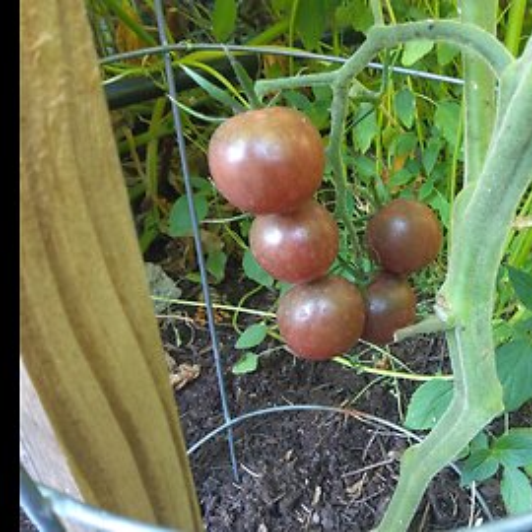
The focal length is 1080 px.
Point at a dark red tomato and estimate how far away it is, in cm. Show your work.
Location: (266, 160)
Opposite edges: (207, 162), (324, 156)
Size in the image = √((324 − 207)² + (162 − 156)²) = 117 px
Real size ≈ 3.4 cm
Distance from the camera = focal length × real size ÷ size in the image = 1080 × 3.4 ÷ 117 = 31.4 cm
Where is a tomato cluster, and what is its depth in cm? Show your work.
Location: (310, 235)
Opposite edges: (231, 119), (393, 337)
Size in the image = √((393 − 231)² + (337 − 119)²) = 272 px
Real size ≈ 8.6 cm
Distance from the camera = focal length × real size ÷ size in the image = 1080 × 8.6 ÷ 272 = 34.1 cm
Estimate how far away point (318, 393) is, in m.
0.590
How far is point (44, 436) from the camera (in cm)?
24.9
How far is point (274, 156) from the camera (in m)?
0.310
